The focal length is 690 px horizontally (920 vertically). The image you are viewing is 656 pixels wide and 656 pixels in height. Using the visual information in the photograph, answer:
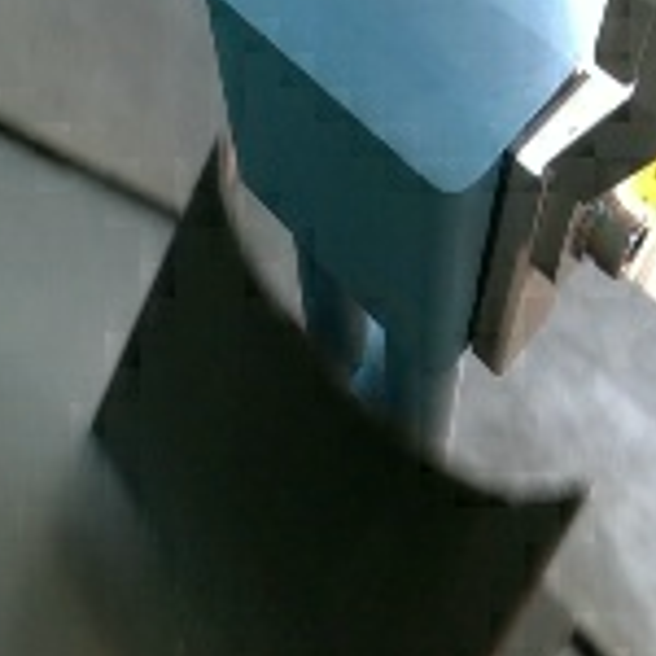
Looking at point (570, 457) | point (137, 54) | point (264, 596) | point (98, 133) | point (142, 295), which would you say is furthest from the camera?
point (137, 54)

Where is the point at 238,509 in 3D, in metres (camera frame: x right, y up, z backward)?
(-0.022, -0.034, -0.172)

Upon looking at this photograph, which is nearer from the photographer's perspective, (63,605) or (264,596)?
(63,605)

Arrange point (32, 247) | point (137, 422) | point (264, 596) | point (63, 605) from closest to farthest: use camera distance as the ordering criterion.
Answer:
1. point (63, 605)
2. point (264, 596)
3. point (137, 422)
4. point (32, 247)

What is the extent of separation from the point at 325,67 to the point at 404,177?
0.063 feet

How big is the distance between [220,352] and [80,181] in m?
0.259

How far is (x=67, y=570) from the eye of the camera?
151mm

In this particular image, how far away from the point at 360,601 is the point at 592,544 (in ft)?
0.818

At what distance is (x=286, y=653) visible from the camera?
160mm

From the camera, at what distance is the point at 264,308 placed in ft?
0.572

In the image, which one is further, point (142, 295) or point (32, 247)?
point (142, 295)

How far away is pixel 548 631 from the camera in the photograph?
0.219 m

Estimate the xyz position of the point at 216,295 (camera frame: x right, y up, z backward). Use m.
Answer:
(-0.030, 0.007, -0.184)

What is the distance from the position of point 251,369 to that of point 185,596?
4.6 cm

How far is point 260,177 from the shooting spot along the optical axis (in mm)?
141

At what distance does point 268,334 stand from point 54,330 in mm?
101

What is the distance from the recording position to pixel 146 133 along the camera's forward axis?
1.473 feet

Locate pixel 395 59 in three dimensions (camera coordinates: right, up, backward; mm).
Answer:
(11, 34, -114)

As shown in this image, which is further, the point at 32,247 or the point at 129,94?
the point at 129,94

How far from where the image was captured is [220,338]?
0.182 m

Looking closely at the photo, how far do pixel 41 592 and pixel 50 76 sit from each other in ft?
1.001

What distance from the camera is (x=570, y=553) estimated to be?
35.5 centimetres

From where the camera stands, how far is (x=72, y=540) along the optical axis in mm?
160
